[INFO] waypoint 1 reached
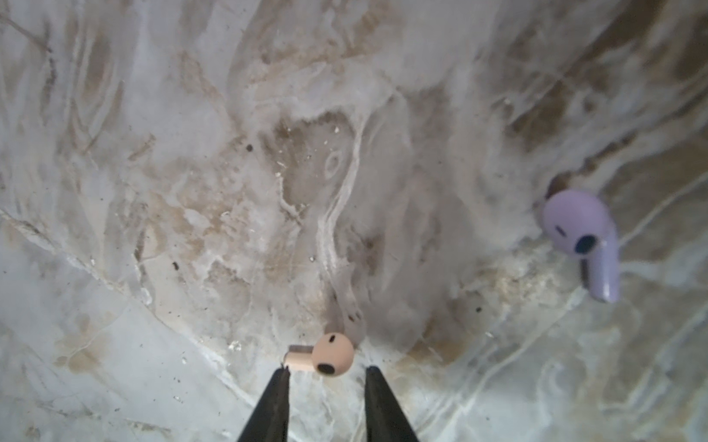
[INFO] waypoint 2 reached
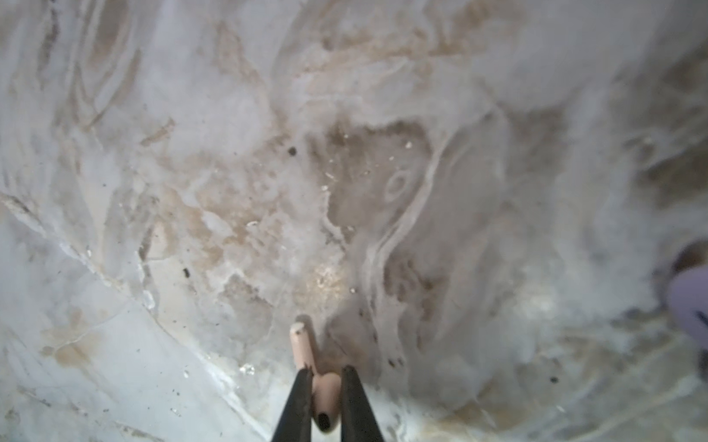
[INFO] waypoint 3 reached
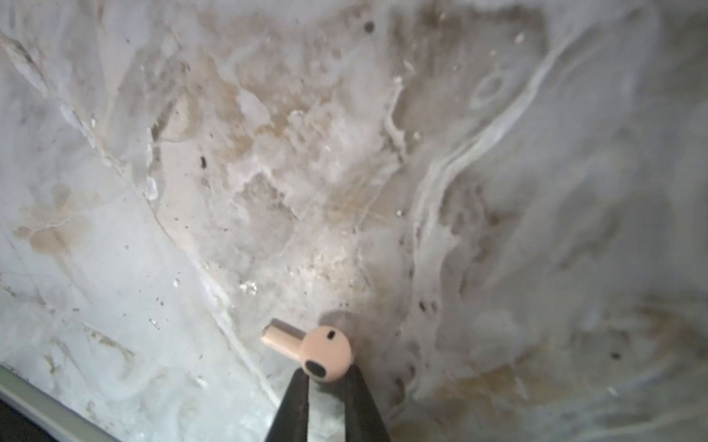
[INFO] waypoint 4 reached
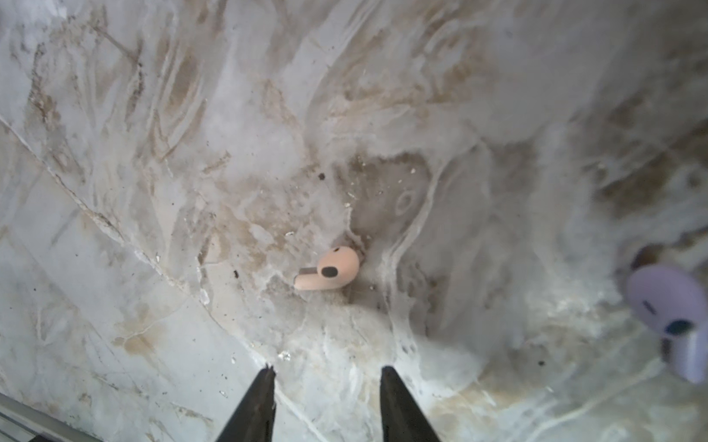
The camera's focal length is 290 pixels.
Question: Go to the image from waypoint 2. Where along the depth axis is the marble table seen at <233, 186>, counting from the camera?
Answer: I'd estimate 3.7 inches.

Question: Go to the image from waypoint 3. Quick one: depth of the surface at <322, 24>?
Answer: It's roughly 3.0 inches from the lens.

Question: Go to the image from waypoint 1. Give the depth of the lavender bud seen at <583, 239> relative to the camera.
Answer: The lavender bud seen at <583, 239> sits about 2.9 inches away.

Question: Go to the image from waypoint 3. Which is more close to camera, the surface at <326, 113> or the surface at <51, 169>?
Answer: Looks like the surface at <326, 113>.

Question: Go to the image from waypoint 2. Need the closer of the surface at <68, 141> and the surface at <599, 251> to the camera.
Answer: I'd say the surface at <599, 251>.

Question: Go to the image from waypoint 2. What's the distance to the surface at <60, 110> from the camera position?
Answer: Maybe 4.1 inches.

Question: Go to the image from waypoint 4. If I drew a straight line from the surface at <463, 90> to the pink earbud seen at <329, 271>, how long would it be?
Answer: Close to 3.0 inches.

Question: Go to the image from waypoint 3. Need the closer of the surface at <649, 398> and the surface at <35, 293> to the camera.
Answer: It's the surface at <649, 398>.

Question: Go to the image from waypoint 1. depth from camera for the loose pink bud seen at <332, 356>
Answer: That's 4.0 inches.

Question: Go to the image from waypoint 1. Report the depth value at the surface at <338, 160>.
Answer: Somewhere near 3.9 inches.

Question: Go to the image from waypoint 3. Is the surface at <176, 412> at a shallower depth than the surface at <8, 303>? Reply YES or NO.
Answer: YES

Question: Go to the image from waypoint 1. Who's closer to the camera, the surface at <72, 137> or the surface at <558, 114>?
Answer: It looks like the surface at <558, 114> is nearer.

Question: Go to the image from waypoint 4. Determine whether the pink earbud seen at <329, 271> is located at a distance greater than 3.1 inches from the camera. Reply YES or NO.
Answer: YES

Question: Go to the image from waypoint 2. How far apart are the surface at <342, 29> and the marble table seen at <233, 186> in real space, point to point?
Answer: Around 2.2 inches.

